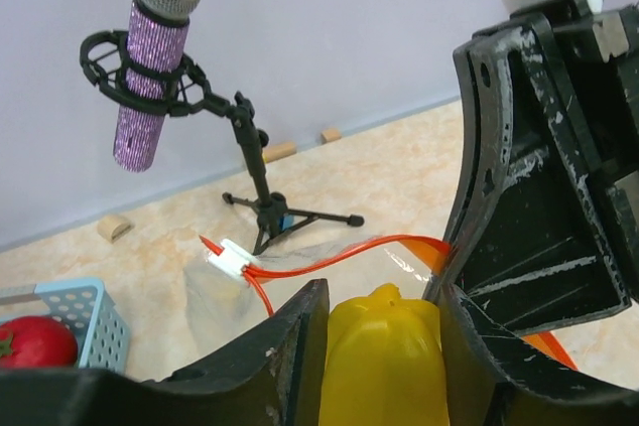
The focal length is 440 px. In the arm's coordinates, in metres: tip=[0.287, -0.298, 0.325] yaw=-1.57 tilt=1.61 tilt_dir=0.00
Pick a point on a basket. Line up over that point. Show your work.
Basket: pixel (81, 304)
Where the gripper would land: (383, 295)
Gap right in the picture ~ -0.300 m
Gap up in the picture ~ 0.158 m (as if seen from straight overhead; perspective puts the point's pixel below the landing spot)
Picture right, in the arm's axes = (cos(yaw), sin(yaw)) = (cos(-1.57), sin(-1.57)) = (0.001, -1.000)
Picture up, in the arm's axes = (-sin(yaw), cos(yaw)) = (1.000, 0.001)
Move = gap right * picture right + gap up * picture up = -0.300 * (0.001, -1.000) + 0.158 * (1.000, 0.001) = (0.158, 0.300) m
Target = tip + move = (0.287, -0.298) + (0.158, 0.300) = (0.445, 0.002) m
Length of the move = sqrt(0.158**2 + 0.300**2) = 0.339 m
Already lined up (within 0.02 m)? 0.339 >= 0.02, so no
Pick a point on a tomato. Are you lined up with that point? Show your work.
Tomato: pixel (32, 341)
Where the gripper would land: (383, 295)
Gap right in the picture ~ -0.320 m
Gap up in the picture ~ 0.112 m (as if seen from straight overhead; perspective puts the point's pixel below the landing spot)
Picture right, in the arm's axes = (cos(yaw), sin(yaw)) = (cos(-1.57), sin(-1.57)) = (0.001, -1.000)
Picture up, in the arm's axes = (-sin(yaw), cos(yaw)) = (1.000, 0.001)
Move = gap right * picture right + gap up * picture up = -0.320 * (0.001, -1.000) + 0.112 * (1.000, 0.001) = (0.112, 0.320) m
Target = tip + move = (0.287, -0.298) + (0.112, 0.320) = (0.399, 0.022) m
Length of the move = sqrt(0.112**2 + 0.320**2) = 0.339 m
Lined up (within 0.02 m)? 0.339 >= 0.02, so no
